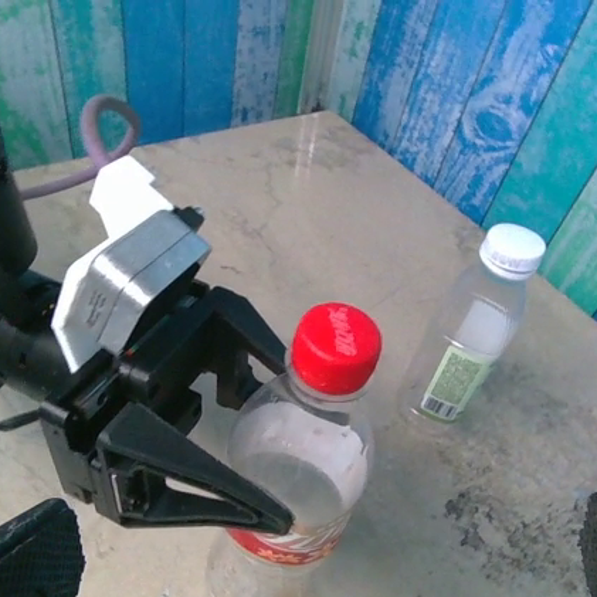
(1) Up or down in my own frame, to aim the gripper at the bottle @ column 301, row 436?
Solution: It's down.
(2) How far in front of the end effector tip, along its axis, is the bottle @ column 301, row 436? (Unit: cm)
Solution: I'd say 9.9 centimeters.
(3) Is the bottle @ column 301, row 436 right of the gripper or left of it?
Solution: Left, no doubt.
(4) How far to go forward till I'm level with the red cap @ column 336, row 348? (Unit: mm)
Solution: 87 millimeters in the pointing direction.
